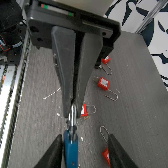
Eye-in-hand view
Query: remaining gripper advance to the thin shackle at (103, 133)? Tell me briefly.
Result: Something like 162 millimetres.
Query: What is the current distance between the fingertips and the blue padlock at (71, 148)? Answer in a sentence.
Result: That's about 19 millimetres.
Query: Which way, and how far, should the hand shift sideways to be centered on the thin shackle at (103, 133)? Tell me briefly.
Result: 65 millimetres right or so.
